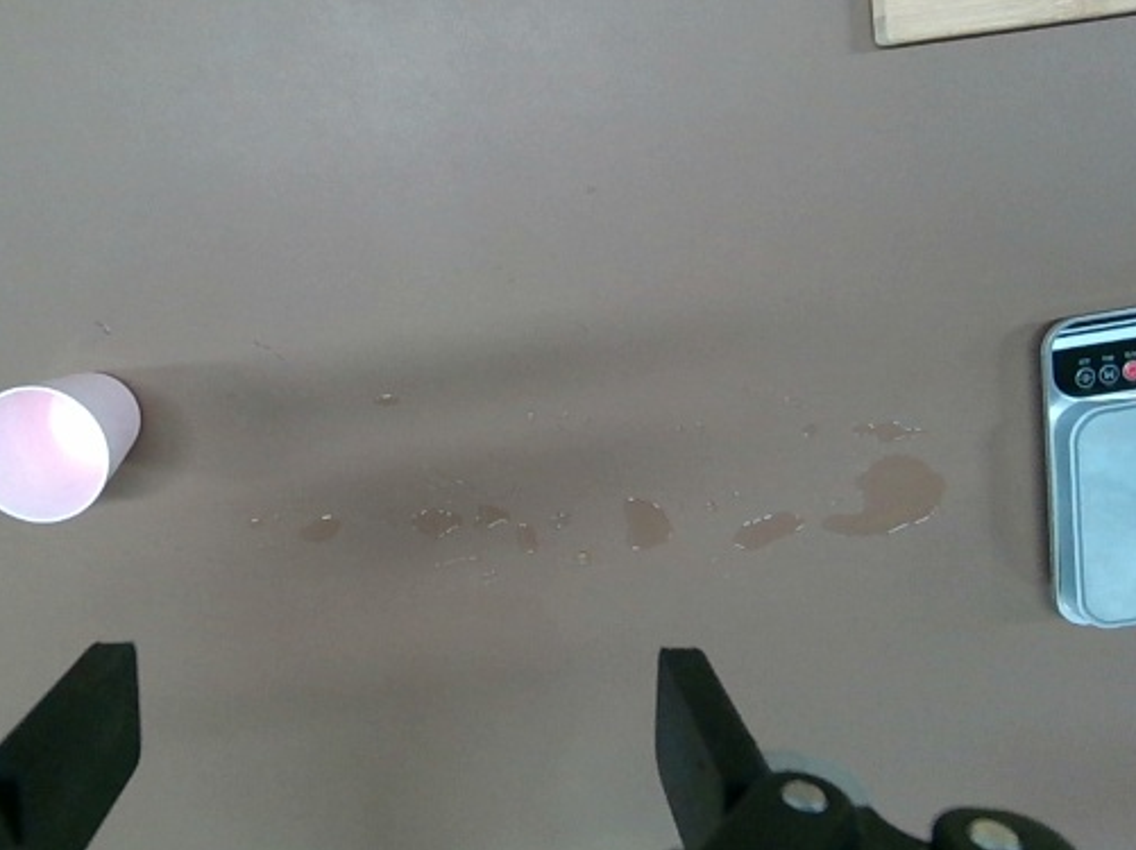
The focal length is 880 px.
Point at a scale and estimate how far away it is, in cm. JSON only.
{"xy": [1109, 363], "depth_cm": 53.3}
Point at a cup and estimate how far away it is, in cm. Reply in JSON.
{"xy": [46, 447], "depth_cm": 53.1}
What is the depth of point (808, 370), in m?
0.553
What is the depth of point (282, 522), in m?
0.565
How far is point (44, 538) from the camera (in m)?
0.565
